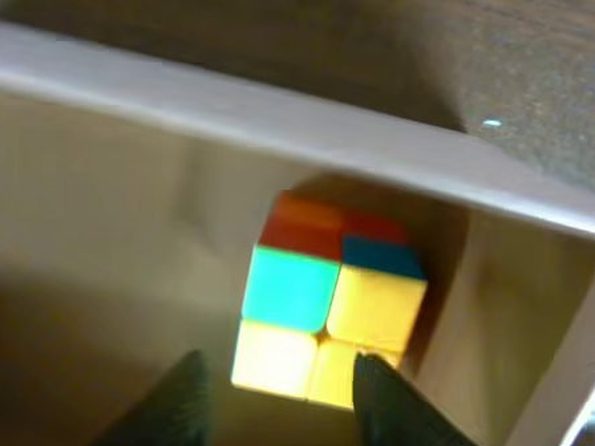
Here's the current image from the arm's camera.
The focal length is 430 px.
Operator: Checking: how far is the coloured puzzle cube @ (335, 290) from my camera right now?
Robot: Around 4.9 in.
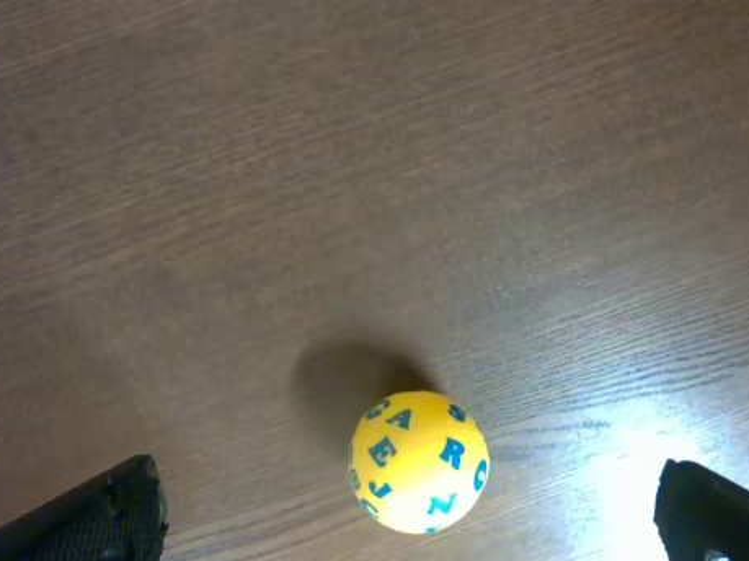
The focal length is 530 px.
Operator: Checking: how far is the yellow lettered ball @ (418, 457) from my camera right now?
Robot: Around 9.0 in.
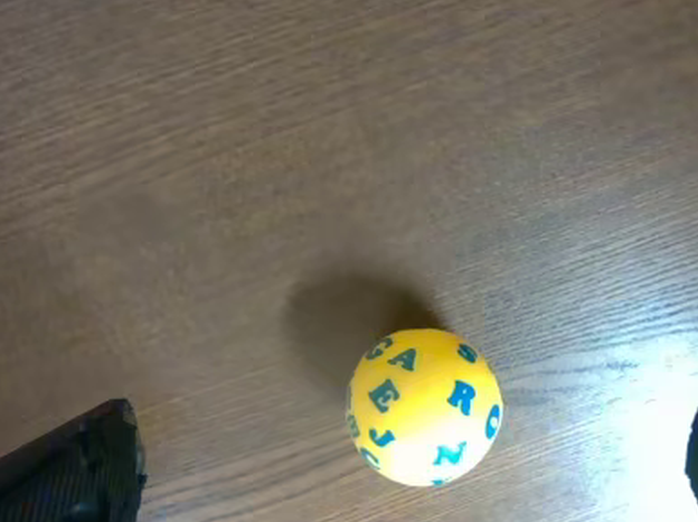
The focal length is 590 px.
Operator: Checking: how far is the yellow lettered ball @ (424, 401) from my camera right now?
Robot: Around 9.0 in.
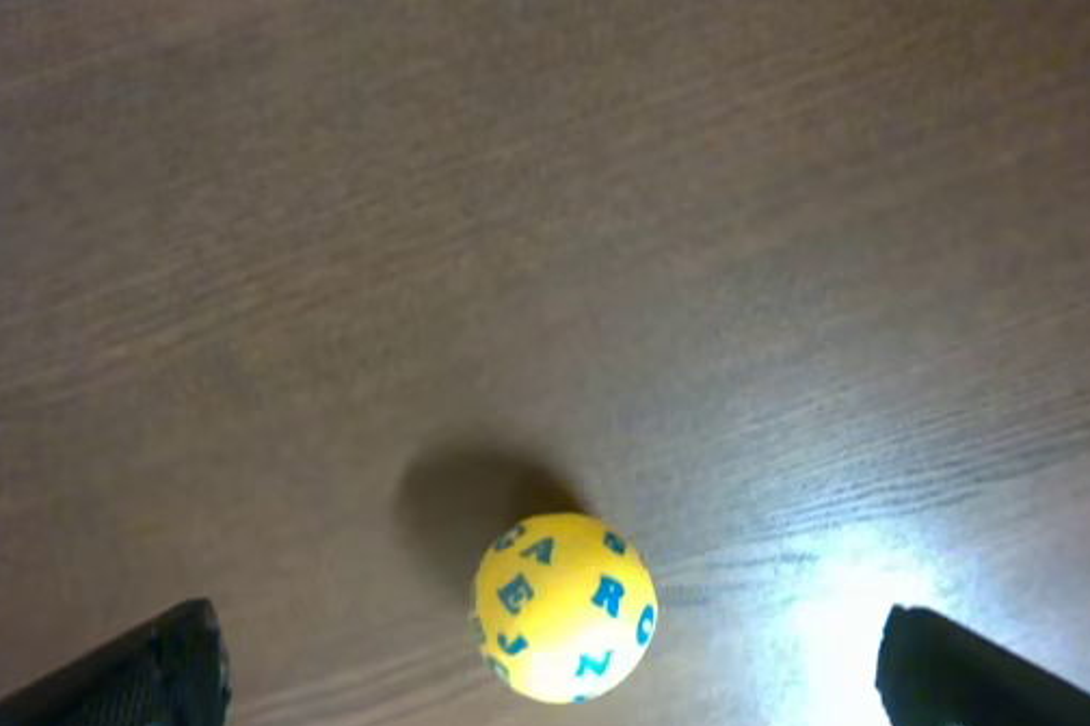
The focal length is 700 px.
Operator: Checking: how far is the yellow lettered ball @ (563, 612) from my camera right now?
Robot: Around 8.9 in.
